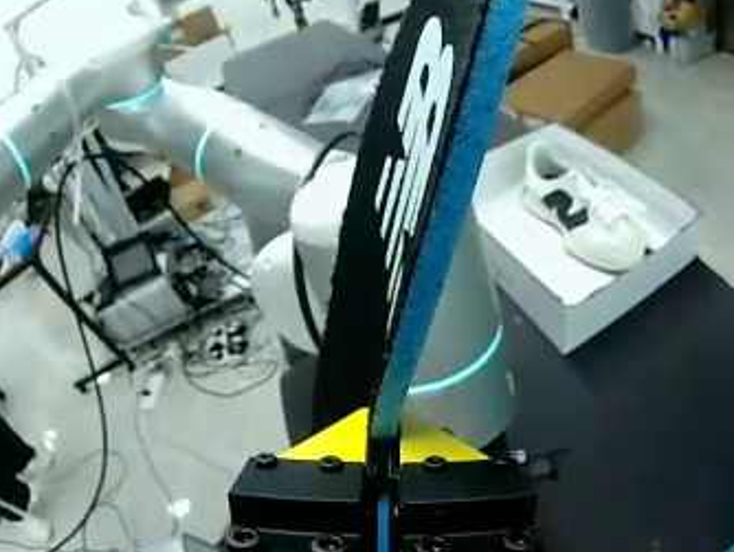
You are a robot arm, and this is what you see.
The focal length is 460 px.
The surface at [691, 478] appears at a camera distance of 419 millimeters.
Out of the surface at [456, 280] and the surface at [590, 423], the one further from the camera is the surface at [590, 423].
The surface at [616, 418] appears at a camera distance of 512 millimeters.
